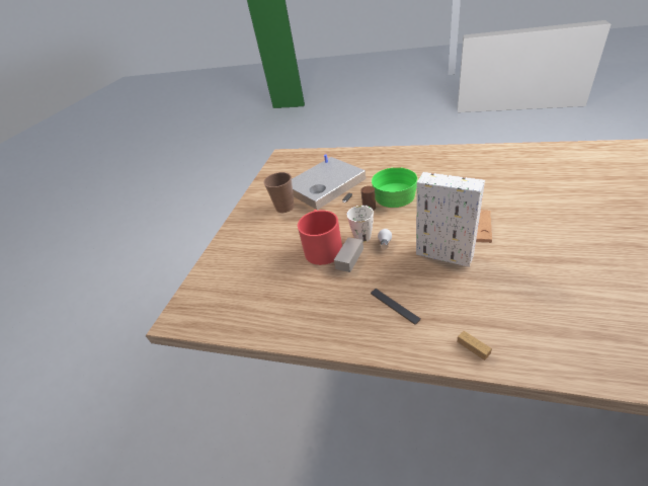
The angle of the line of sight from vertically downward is 50 degrees.
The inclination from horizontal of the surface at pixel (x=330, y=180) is 0 degrees.
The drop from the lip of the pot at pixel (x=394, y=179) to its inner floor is 45 mm.
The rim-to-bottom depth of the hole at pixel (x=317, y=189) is 22 mm.
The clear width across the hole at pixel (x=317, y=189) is 47 mm.
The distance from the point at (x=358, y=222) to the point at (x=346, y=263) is 96 mm.
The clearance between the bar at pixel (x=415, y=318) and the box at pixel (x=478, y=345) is 71 mm.
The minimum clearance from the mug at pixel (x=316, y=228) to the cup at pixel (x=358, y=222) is 24 mm.
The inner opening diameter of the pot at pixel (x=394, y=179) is 111 mm.
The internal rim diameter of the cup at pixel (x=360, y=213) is 55 mm.
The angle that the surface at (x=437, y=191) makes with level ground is 90 degrees.
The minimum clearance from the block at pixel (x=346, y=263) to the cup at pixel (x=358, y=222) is 12 mm.
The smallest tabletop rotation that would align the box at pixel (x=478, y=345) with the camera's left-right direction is 49 degrees.
